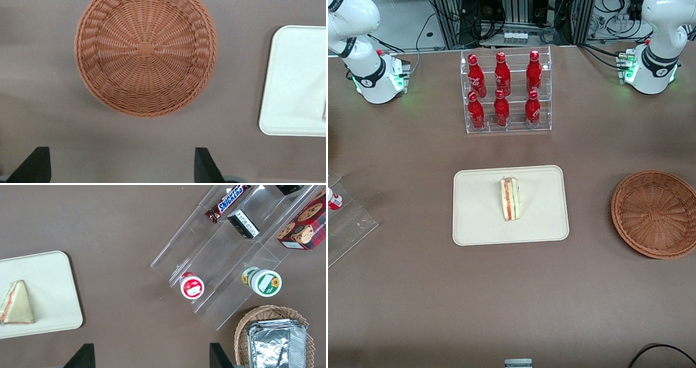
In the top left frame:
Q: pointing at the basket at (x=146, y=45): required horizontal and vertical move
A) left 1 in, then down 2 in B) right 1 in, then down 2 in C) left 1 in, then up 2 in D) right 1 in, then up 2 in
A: D
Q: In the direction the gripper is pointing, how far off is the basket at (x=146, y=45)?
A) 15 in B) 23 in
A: A
